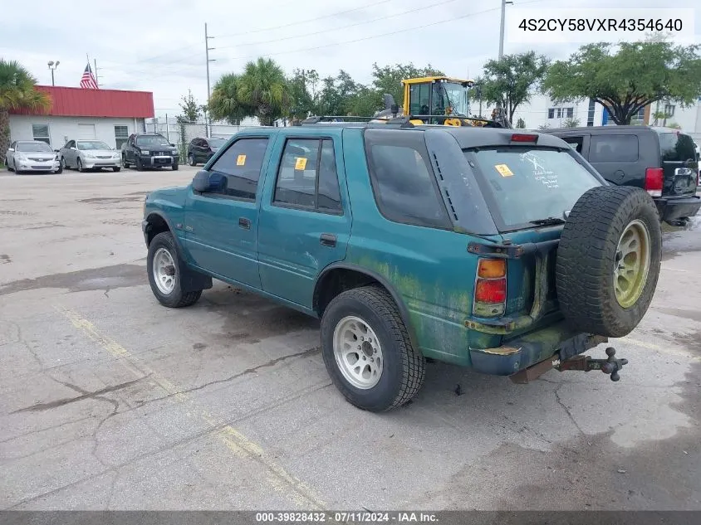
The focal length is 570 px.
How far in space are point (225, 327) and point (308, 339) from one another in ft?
2.84

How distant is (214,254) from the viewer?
5.00 metres

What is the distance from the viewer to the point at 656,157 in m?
8.58

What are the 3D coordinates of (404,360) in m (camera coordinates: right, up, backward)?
(0.32, -0.59, -3.42)

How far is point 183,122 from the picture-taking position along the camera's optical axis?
123 feet

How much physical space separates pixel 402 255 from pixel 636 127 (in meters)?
7.11

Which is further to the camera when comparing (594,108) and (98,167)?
(594,108)

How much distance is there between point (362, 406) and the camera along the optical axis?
3.74m

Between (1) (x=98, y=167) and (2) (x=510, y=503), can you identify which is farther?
(1) (x=98, y=167)

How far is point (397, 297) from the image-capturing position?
3.38 m

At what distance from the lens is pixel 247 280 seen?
472cm

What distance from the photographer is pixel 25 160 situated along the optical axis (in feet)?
80.6

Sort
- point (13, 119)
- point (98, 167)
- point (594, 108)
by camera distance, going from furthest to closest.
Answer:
point (594, 108), point (13, 119), point (98, 167)

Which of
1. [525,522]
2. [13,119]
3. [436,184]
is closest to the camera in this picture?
[525,522]

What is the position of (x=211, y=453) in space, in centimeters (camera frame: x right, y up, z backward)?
(-80, -110, -330)

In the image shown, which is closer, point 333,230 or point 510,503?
point 510,503

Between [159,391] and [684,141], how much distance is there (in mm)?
8794

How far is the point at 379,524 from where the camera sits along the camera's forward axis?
2.74 m

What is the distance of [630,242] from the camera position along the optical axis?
11.2 ft

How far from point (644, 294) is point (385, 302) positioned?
5.24 ft

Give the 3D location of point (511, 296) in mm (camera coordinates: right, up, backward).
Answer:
(867, -184, -3072)

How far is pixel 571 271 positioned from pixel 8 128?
114ft

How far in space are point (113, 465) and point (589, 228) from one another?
114 inches
